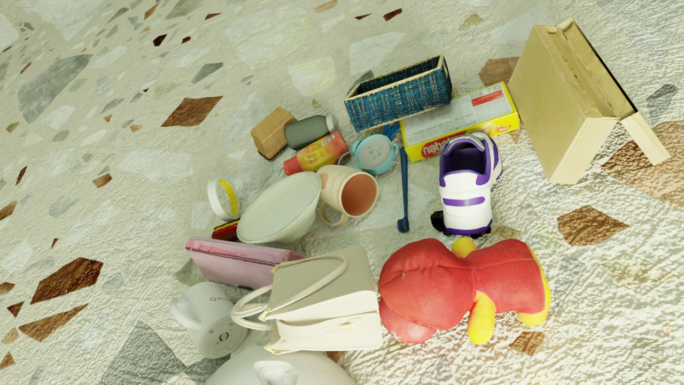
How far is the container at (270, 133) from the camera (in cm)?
108.3
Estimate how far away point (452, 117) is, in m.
0.869
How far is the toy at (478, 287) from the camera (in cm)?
62.9
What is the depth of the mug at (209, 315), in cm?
79.6
